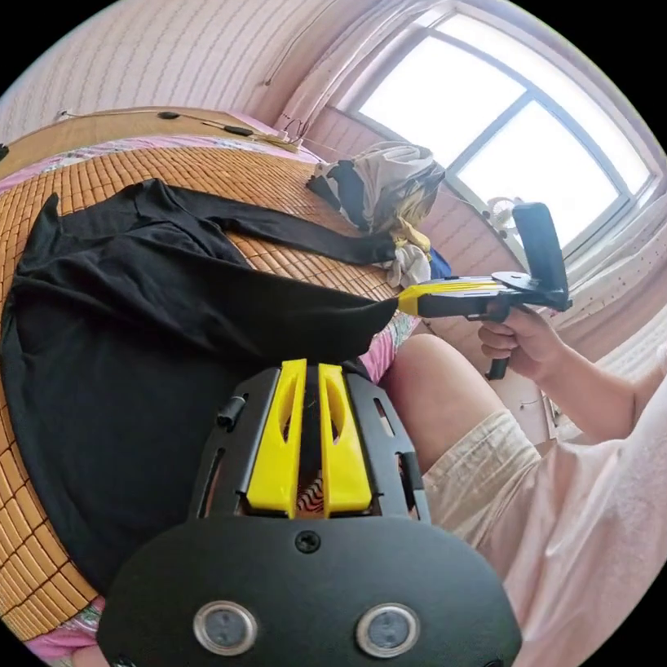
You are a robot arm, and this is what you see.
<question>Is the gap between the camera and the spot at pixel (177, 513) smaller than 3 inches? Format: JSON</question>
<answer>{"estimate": false}</answer>
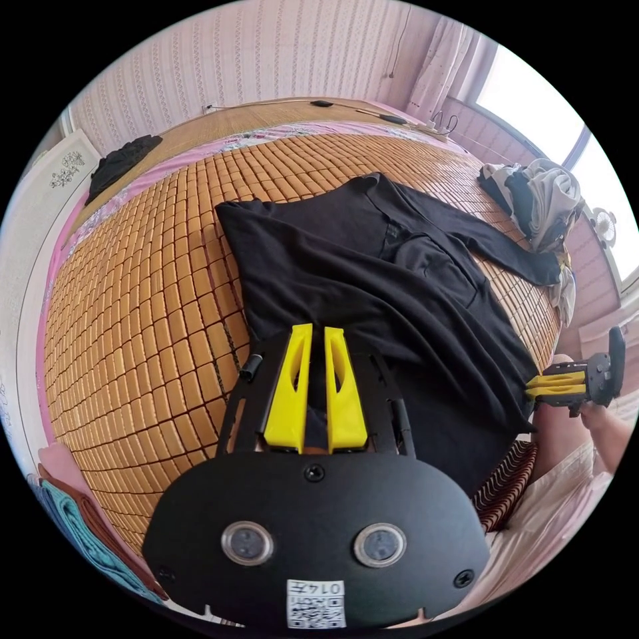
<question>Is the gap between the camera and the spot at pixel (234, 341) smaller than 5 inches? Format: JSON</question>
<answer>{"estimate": false}</answer>
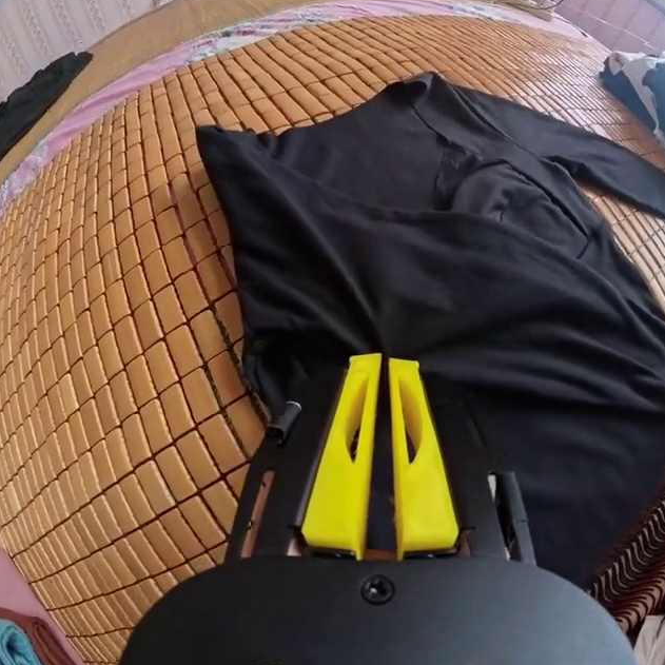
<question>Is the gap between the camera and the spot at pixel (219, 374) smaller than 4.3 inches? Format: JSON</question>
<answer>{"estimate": false}</answer>
